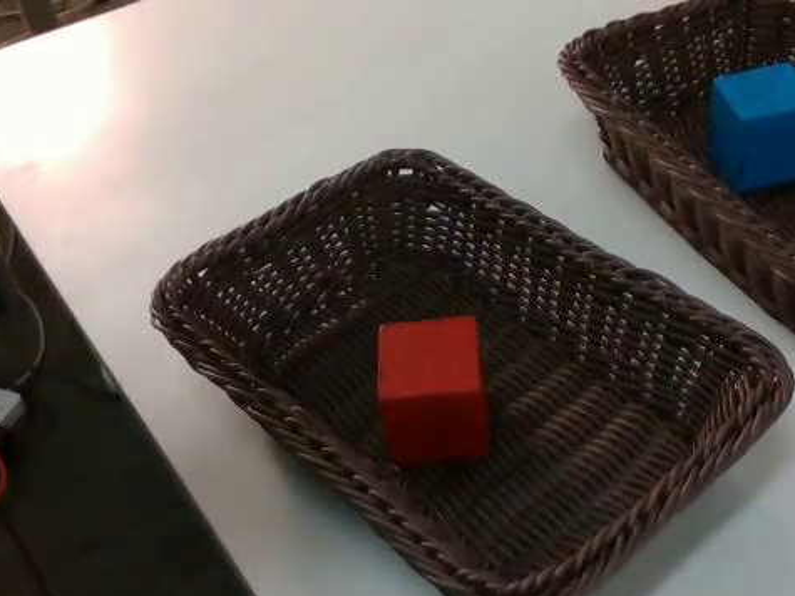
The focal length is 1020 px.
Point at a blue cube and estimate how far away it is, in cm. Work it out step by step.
Pixel: (764, 126)
Edge pixels: (766, 66), (766, 190)
Apparent size = 190 - 66 = 124 px
Real size ≈ 7.3 cm
Distance from the camera = focal length * real size / apparent size = 1020 * 7.3 / 124 = 60.0 cm
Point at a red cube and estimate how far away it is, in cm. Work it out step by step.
Pixel: (434, 390)
Edge pixels: (425, 321), (439, 461)
Apparent size = sqrt((439 - 425)^2 + (461 - 321)^2) = 141 px
Real size ≈ 6.8 cm
Distance from the camera = focal length * real size / apparent size = 1020 * 6.8 / 141 = 49.2 cm
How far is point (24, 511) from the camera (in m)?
1.49
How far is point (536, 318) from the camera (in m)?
0.56
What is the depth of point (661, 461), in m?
0.49
